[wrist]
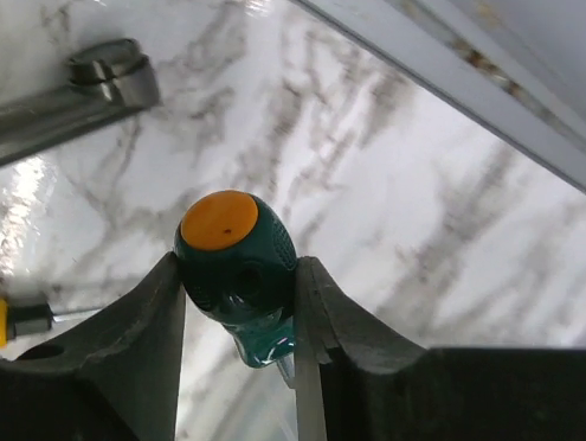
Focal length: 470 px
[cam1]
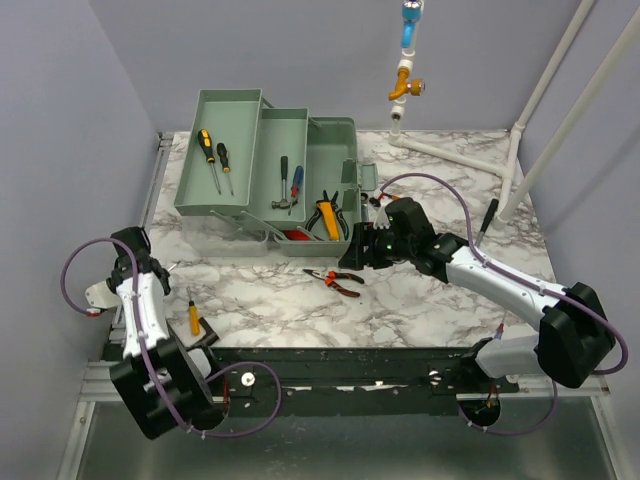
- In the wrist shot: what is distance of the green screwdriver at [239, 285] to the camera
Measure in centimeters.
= 12.6
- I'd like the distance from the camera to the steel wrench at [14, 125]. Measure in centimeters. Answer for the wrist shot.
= 13.2
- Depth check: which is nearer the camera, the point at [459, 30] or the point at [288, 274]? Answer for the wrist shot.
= point at [288, 274]
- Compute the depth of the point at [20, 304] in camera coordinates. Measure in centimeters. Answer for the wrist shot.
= 18.6
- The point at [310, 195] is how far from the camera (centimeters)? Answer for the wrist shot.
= 23.7
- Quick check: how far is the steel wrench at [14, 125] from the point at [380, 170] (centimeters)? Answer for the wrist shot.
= 17.8
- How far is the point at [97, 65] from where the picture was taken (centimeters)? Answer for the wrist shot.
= 13.6
